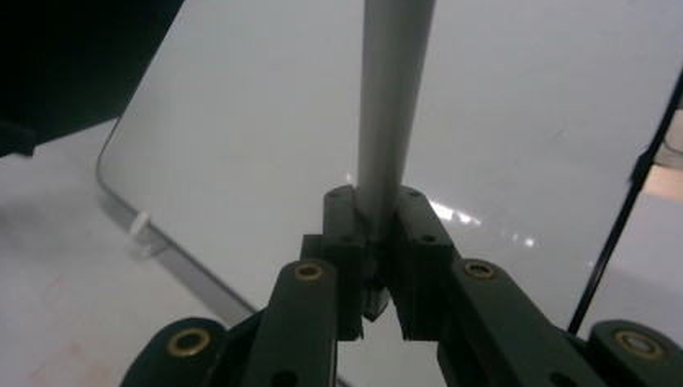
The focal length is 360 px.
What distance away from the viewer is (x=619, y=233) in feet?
0.454

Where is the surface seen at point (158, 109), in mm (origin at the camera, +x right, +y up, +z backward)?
(-167, 77, -322)

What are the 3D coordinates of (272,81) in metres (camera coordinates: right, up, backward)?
(-0.050, 0.082, -0.260)

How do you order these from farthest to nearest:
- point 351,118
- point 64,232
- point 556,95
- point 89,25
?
point 89,25, point 64,232, point 351,118, point 556,95

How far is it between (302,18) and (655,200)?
0.340 meters

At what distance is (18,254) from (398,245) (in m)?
0.367

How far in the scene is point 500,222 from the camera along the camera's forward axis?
0.522 feet

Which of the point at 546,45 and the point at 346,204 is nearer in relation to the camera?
the point at 346,204

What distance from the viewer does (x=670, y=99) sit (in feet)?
0.469

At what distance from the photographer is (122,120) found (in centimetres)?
34.8

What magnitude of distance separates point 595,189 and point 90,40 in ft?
1.991

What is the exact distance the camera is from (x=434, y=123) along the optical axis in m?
0.189

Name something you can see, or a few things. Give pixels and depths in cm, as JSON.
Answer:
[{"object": "small white clip", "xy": [143, 228], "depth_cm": 27.6}, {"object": "white tabletop", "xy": [51, 269], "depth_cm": 28.8}, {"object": "slim grey cylindrical rod", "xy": [390, 105], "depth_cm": 6.9}]

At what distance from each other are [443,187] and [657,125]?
0.286ft

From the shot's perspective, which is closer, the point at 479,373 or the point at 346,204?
the point at 479,373

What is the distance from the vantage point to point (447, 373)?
73mm

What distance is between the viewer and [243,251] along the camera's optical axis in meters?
0.225

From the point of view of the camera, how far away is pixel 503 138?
0.170 m
